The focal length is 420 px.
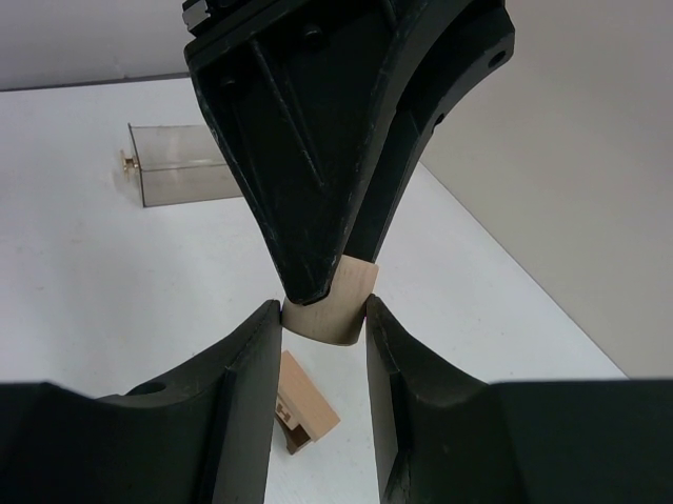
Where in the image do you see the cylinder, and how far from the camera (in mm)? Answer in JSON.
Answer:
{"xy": [337, 306], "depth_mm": 137}

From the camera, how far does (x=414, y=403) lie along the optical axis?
56 millimetres

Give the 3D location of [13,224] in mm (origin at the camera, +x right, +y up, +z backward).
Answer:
(-344, 29, -440)

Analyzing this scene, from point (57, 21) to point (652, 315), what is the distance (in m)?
0.912

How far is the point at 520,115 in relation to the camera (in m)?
0.563

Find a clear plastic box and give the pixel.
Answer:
(175,179)

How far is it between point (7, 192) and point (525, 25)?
0.648 meters

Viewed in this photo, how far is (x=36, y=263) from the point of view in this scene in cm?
42.0

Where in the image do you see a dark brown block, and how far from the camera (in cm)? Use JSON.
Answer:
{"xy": [305, 407], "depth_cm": 33.3}

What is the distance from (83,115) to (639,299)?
773 mm

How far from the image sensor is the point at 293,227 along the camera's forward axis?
0.437 feet

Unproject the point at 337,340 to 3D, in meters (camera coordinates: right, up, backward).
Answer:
(0.000, -0.030, -0.139)

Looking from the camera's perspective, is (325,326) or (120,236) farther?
(120,236)

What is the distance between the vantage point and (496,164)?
2.022 feet

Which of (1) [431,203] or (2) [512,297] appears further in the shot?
(1) [431,203]

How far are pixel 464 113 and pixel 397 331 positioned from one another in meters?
0.601

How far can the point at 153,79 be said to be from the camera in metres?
0.694

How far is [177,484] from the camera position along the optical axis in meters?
0.059

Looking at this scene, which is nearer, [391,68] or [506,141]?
[391,68]

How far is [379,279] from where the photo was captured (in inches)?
21.15
